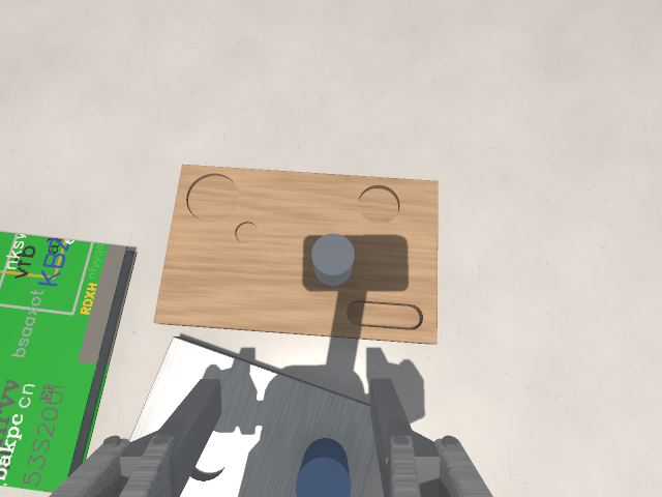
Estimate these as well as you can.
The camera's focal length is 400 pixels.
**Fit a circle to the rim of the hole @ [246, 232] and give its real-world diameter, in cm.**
1.4 centimeters

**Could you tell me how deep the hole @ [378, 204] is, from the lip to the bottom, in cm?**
0.5 centimeters

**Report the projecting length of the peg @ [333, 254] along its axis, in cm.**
3.5 centimeters

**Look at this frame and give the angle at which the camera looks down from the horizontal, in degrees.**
75 degrees

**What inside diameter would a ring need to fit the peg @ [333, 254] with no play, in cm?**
2.3 centimeters

